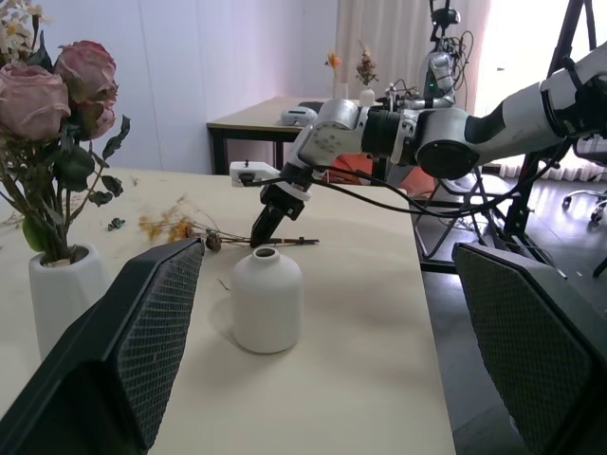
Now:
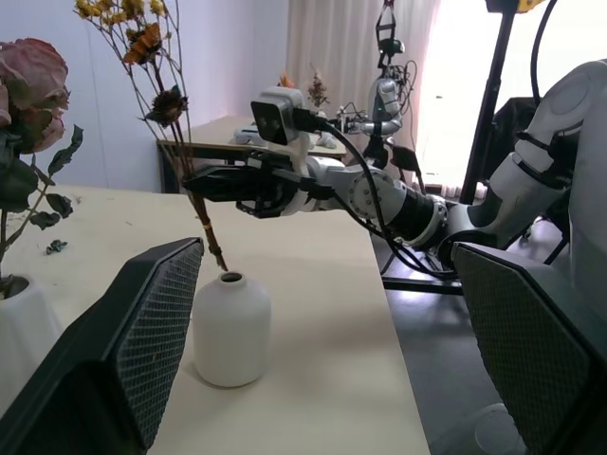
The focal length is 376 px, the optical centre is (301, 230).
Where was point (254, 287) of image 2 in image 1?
[287, 262]
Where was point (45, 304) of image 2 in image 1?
[102, 272]
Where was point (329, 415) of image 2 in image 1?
[354, 385]
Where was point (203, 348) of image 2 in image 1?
[239, 317]
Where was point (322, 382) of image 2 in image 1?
[351, 354]
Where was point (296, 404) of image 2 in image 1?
[324, 372]
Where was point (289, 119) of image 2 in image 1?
moved
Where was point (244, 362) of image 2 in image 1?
[276, 331]
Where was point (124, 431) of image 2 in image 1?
on the gripper
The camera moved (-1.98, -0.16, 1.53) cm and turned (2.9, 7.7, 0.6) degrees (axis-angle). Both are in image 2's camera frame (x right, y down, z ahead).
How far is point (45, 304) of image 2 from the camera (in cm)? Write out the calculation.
In image 1: (102, 272)
Lens distortion: small
Without the rotation = (102, 272) rotated by (-2.9, -7.7, -0.6) degrees = (31, 299)
Disparity in x = 31 - 45 = -14 px
Pixels from centre = 31 - 301 = -270 px
Depth = (focal length * move right - pixels from centre * move ahead) / disparity = (376 * (-1.98) - (-270) * 1.53) / (-14) = (-744.48 - (-413.1)) / (-14) = -331.38 / (-14) = 23.7 cm
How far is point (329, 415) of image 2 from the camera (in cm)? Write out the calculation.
In image 1: (354, 385)
Lens distortion: small
Without the rotation = (354, 385) rotated by (-2.9, -7.7, -0.6) degrees = (305, 406)
Disparity in x = 305 - 329 = -24 px
Pixels from centre = 305 - 301 = 4 px
Depth = (focal length * move right - pixels from centre * move ahead) / disparity = (376 * (-1.98) - 4 * 1.53) / (-24) = (-744.48 - 6.12) / (-24) = -750.6 / (-24) = 31.3 cm
